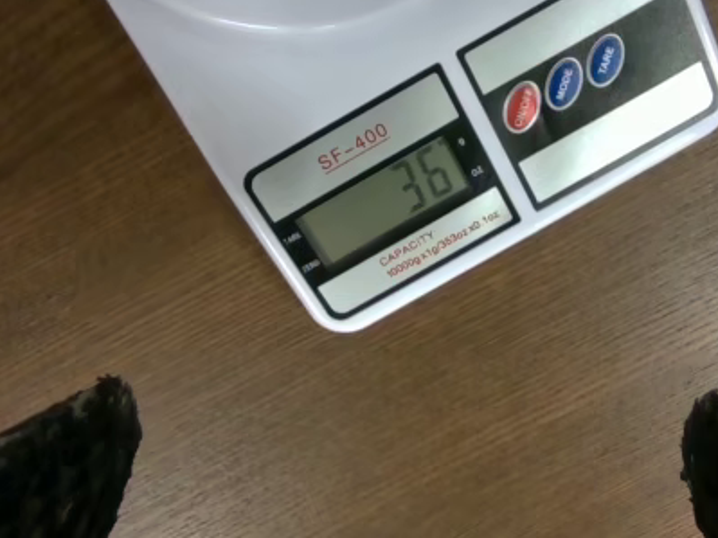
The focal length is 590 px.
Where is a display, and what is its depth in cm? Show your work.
Position in the image: (418, 180)
Opposite edges: (311, 242), (456, 161)
Size in the image = sqrt((456 - 311)^2 + (242 - 161)^2) = 166 px
Real size: about 5.1 cm
Depth = focal length * real size / size in the image = 590 * 5.1 / 166 = 18.1 cm
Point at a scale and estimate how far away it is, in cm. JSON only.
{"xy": [434, 76], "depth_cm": 17.2}
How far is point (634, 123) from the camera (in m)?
0.183
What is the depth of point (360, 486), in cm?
21.5
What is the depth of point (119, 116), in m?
0.191
